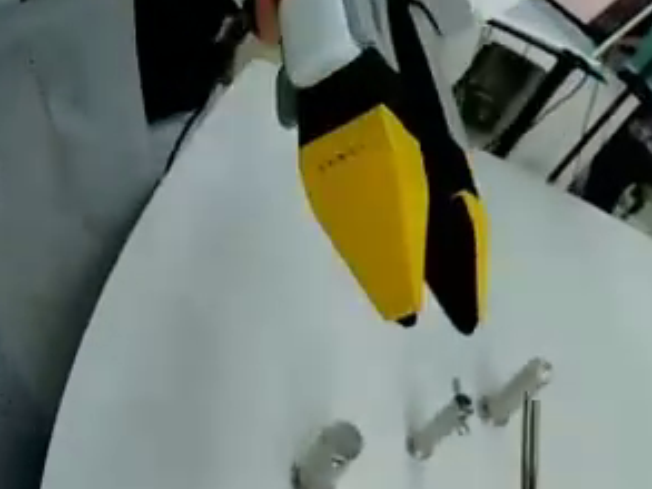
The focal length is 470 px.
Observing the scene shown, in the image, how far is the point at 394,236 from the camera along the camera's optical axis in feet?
0.358

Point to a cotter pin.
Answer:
[526,452]

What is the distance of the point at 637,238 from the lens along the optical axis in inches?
25.54

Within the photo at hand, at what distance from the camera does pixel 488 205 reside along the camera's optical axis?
1.727 feet

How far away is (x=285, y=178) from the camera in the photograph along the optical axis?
43.4 centimetres

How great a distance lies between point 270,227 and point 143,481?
8.59 inches

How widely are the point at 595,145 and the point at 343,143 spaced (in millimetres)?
2369

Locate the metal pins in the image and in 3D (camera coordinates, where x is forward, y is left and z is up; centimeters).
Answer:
(441, 418), at (25.1, -6.3, -10.0)

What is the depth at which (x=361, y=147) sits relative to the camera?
110mm

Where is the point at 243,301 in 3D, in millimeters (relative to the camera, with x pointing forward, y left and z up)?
(325, 58, -37)

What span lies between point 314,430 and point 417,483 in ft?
0.234

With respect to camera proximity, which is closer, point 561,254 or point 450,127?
point 450,127

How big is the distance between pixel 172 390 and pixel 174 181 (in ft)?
0.605

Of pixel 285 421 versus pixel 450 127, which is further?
pixel 285 421

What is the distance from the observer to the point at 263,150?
45.2 cm

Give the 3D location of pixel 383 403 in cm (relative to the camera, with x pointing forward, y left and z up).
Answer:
(29.9, -3.5, -10.4)

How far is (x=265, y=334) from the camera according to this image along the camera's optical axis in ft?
1.019

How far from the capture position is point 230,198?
0.391 m

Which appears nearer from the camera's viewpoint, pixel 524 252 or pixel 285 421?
pixel 285 421
